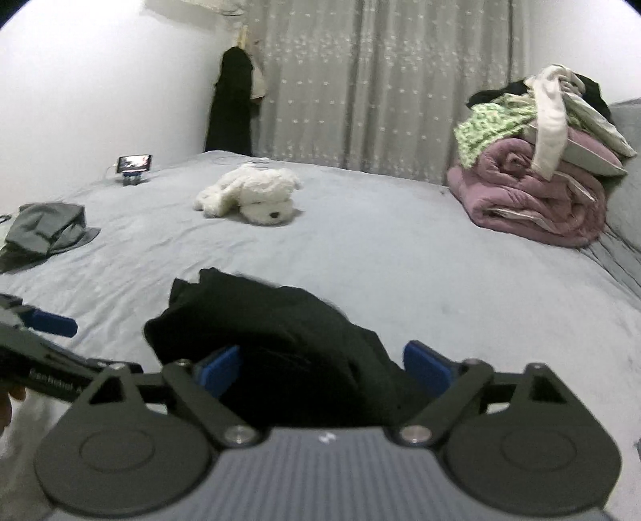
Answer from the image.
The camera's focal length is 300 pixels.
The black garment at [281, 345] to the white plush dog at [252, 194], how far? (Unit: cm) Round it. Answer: 55
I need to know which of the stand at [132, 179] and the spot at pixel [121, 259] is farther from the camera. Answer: stand at [132, 179]
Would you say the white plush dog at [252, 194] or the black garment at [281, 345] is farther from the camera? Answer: white plush dog
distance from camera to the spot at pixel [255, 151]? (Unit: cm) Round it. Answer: 272
